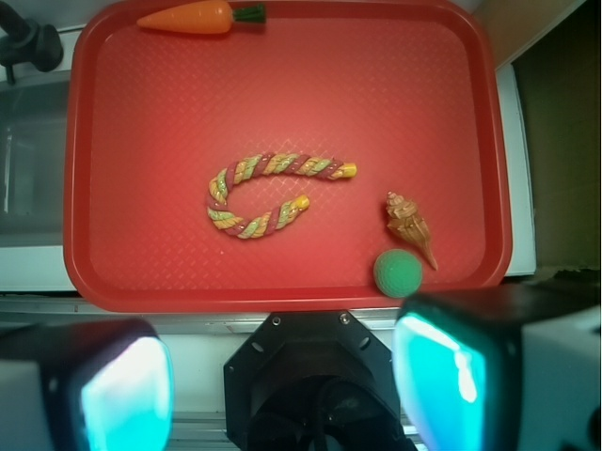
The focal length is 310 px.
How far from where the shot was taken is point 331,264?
27.4 centimetres

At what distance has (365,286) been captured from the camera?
273 millimetres

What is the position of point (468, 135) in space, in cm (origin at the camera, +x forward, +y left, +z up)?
(28.6, -17.4, 9.0)

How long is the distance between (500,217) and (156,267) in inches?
12.25

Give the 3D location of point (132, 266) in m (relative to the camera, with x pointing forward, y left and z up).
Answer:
(0.271, 0.136, -0.032)

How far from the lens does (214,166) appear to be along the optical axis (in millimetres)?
279

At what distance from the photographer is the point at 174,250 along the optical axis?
0.273m

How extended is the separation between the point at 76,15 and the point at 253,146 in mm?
231

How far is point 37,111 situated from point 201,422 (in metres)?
0.348

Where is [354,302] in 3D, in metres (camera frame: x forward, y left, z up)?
(0.260, -0.057, -0.061)

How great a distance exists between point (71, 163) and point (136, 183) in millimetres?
59

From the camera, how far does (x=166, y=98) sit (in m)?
0.283

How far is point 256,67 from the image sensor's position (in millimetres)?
286

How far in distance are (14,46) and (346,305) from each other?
0.387 metres

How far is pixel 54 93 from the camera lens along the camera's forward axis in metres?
0.295

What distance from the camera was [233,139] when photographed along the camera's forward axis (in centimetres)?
28.1

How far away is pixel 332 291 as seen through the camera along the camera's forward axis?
267 millimetres

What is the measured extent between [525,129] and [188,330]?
1.268ft
